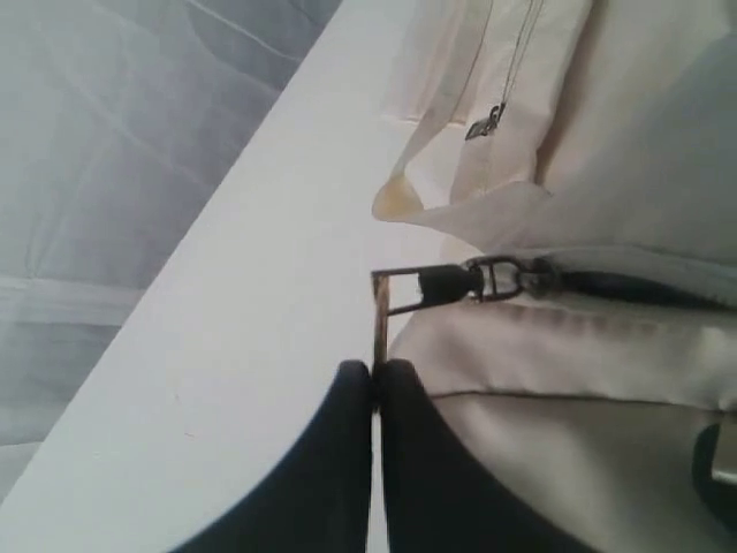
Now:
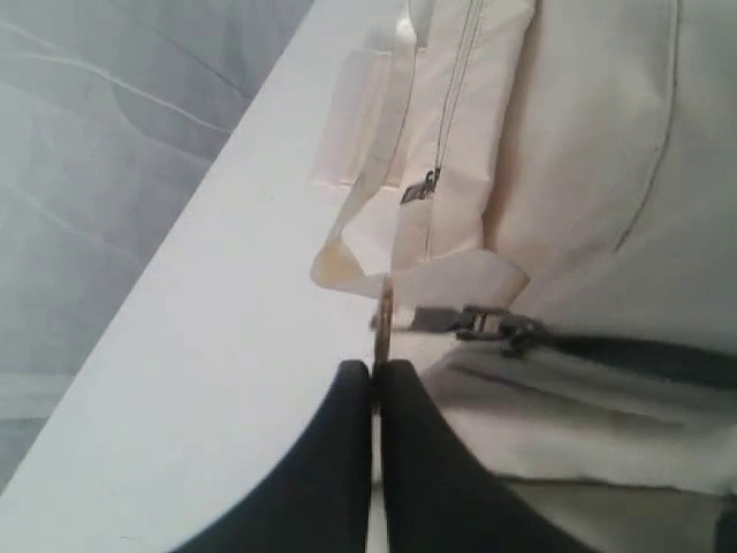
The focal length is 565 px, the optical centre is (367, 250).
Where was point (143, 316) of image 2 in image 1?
[209, 236]
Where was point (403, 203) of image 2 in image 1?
[467, 139]
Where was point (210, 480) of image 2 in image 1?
[263, 391]
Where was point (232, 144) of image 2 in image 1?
[300, 74]
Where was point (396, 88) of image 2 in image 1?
[471, 20]
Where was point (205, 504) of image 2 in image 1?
[258, 411]
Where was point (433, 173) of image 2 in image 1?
[498, 108]
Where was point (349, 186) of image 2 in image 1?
[416, 121]
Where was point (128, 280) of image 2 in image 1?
[196, 202]
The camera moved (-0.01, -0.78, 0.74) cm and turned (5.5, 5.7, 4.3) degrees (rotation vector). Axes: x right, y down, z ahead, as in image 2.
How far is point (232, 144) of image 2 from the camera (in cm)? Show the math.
In image 1: (300, 74)
Lens distortion: small
With the camera's turn undone = (300, 74) rotated by (-5.5, -5.7, -4.3) degrees = (234, 137)
Disparity in y = 137 - 144 = -7 px, too small to triangulate
Depth by eye ≈ 50.8 cm
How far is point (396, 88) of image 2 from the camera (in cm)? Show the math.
In image 1: (471, 20)
Lens distortion: small
With the camera's turn undone = (471, 20) rotated by (-5.5, -5.7, -4.3) degrees = (397, 79)
Disparity in y = 79 - 88 = -9 px, too small to triangulate
Depth by eye ≈ 39.1 cm
